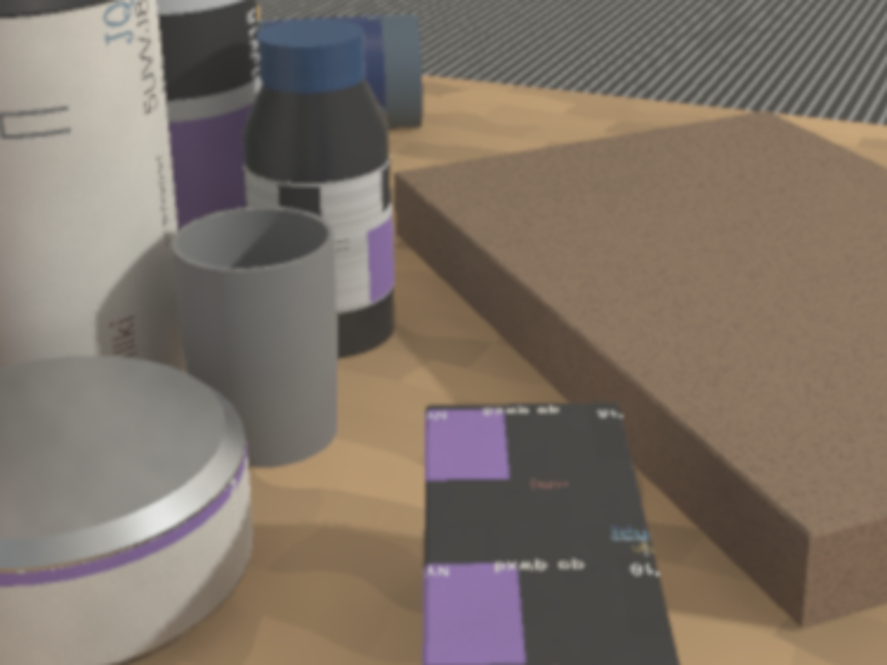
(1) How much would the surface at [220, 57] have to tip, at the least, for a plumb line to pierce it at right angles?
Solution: 90°
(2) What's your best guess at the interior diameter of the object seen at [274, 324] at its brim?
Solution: 1.5 inches
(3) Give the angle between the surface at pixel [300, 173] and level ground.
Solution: 90°
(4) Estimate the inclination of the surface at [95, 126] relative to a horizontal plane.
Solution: 90°
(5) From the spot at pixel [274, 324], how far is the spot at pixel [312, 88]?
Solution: 3.0 inches
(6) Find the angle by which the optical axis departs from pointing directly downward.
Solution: 63°
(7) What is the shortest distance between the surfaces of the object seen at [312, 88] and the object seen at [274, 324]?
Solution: 0.8 inches
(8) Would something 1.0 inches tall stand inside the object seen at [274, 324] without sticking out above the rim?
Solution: yes
